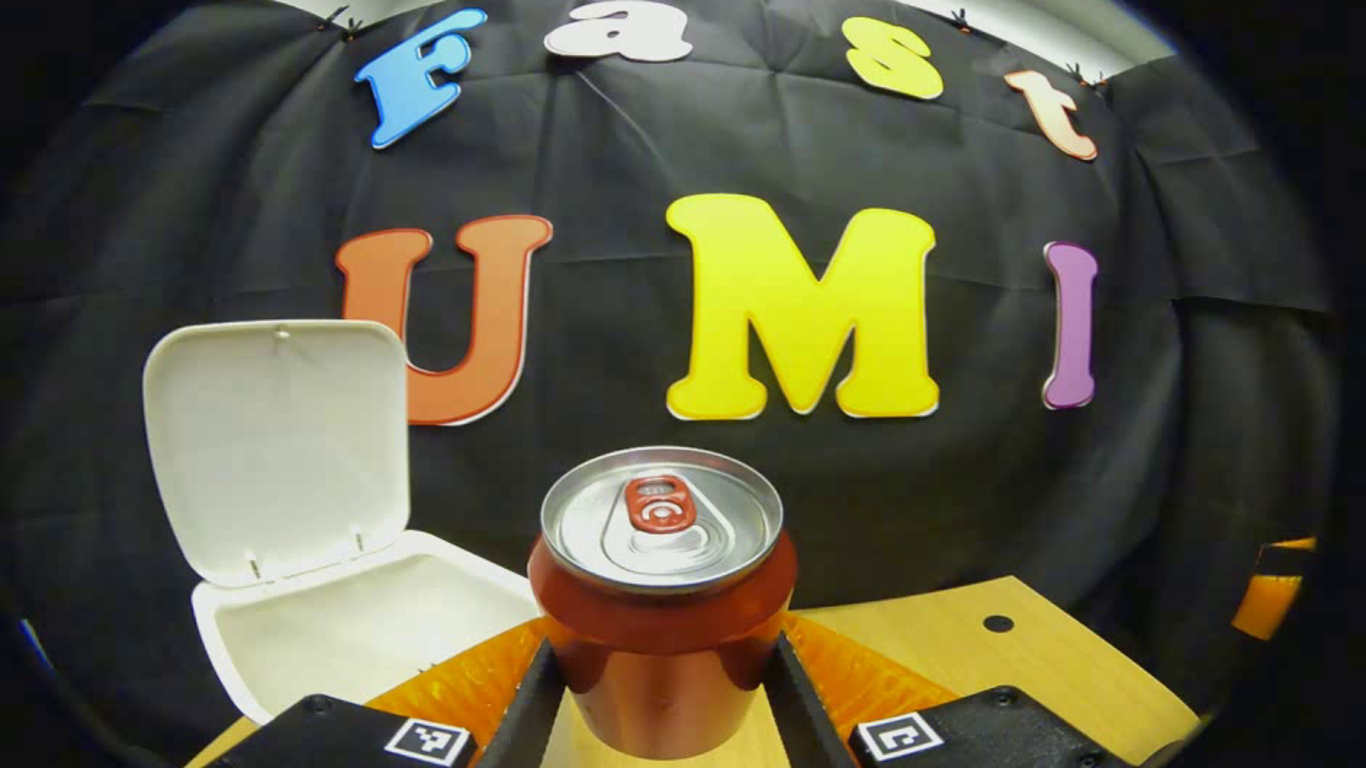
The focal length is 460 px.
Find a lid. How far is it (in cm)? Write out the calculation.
Location: (664, 513)
Endpoints: (542, 520), (781, 520)
Span in the image = 781 − 542 = 239 px
Physical span ≈ 5.3 cm
Depth = focal length × physical span / span in the image = 460 × 5.3 / 239 = 10.2 cm
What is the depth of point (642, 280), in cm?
50.0
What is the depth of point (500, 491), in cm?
53.0
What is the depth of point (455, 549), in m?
0.30
